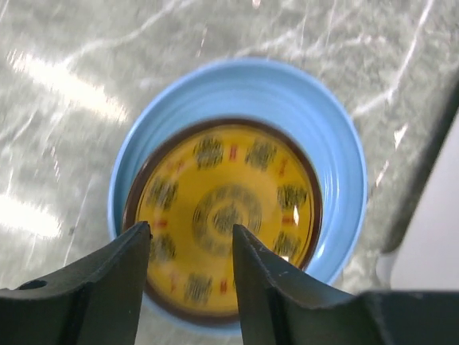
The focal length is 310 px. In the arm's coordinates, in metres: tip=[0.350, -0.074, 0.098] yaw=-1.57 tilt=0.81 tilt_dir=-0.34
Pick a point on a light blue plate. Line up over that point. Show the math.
Light blue plate: pixel (270, 92)
Going straight down, the gripper lands at: (162, 206)
Gap right in the picture ≈ 0.083 m
Gap up in the picture ≈ 0.083 m
Picture right, in the arm's axes = (cos(yaw), sin(yaw)) = (cos(-1.57), sin(-1.57)) = (0.001, -1.000)
Picture up, in the arm's axes = (-sin(yaw), cos(yaw)) = (1.000, 0.001)
Move = gap right * picture right + gap up * picture up = 0.083 * (0.001, -1.000) + 0.083 * (1.000, 0.001) = (0.083, -0.083) m
Goal = tip + move = (0.350, -0.074) + (0.083, -0.083) = (0.433, -0.157) m
Length of the move = sqrt(0.083^2 + (-0.083)^2) = 0.117 m
Lined up to begin with (within 0.02 m)? 0.117 >= 0.02, so no
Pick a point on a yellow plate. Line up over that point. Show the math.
Yellow plate: pixel (224, 173)
Going straight down, the gripper lands at: (162, 206)
Gap right in the picture ≈ 0.045 m
Gap up in the picture ≈ 0.022 m
Picture right, in the arm's axes = (cos(yaw), sin(yaw)) = (cos(-1.57), sin(-1.57)) = (0.001, -1.000)
Picture up, in the arm's axes = (-sin(yaw), cos(yaw)) = (1.000, 0.001)
Move = gap right * picture right + gap up * picture up = 0.045 * (0.001, -1.000) + 0.022 * (1.000, 0.001) = (0.022, -0.045) m
Goal = tip + move = (0.350, -0.074) + (0.022, -0.045) = (0.372, -0.119) m
Length of the move = sqrt(0.022^2 + (-0.045)^2) = 0.050 m
Lined up to begin with (within 0.02 m)? 0.050 >= 0.02, so no
